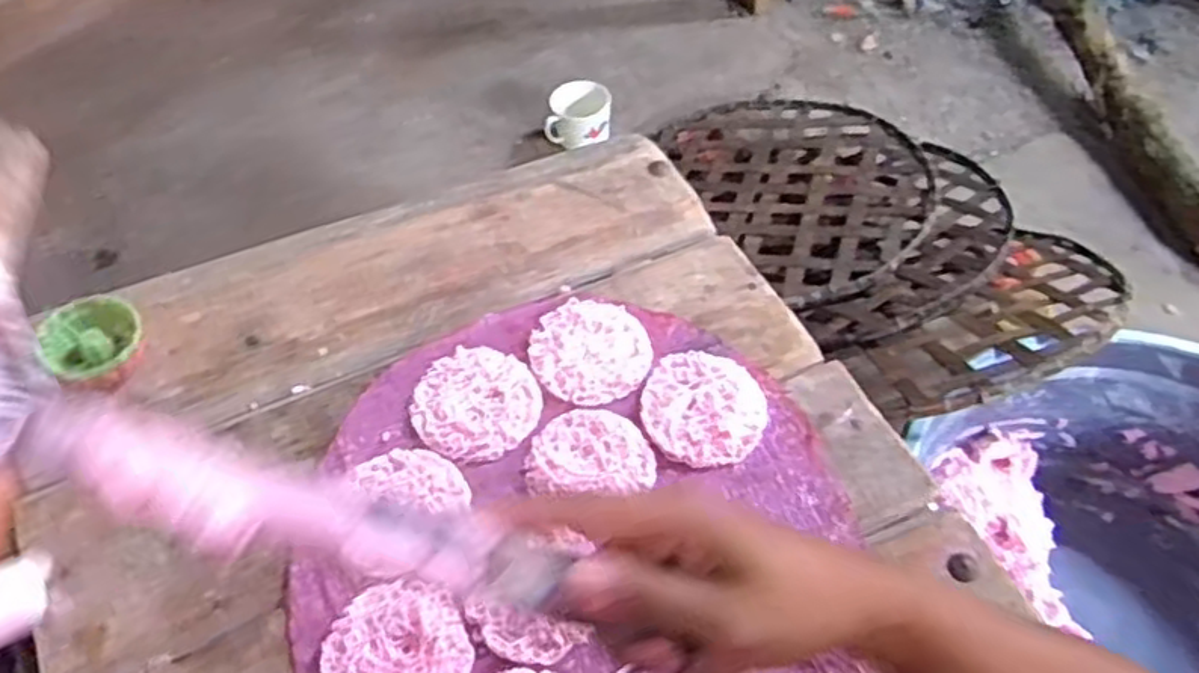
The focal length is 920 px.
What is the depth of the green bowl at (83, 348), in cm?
59.8
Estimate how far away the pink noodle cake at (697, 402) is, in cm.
59.6
